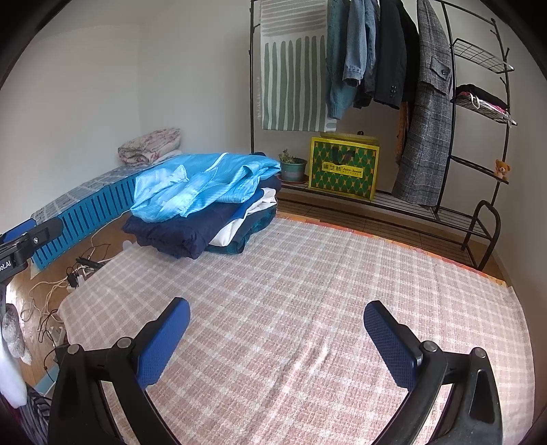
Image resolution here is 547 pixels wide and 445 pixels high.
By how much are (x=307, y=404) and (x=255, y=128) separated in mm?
1300

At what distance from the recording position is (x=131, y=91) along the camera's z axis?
174.5 centimetres

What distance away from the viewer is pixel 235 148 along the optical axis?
5.530 feet

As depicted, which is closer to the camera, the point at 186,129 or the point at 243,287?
the point at 243,287

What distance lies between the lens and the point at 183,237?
350mm

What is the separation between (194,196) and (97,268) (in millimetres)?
1015

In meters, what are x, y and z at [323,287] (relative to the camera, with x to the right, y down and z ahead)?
(0.092, 0.093, 0.383)

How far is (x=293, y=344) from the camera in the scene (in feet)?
0.945

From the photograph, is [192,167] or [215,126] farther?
[215,126]

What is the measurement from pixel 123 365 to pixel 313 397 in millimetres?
257

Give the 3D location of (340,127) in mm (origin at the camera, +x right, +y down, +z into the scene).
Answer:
(350, -594, 985)

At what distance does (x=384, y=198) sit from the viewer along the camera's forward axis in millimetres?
1014

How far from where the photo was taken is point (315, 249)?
487 mm

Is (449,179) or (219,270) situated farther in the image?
(449,179)

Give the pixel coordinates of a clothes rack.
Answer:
[479, 219]

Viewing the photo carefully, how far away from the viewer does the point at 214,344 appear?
28.9 centimetres

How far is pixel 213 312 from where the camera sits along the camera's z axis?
0.343 metres

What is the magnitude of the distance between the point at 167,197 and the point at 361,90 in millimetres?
831
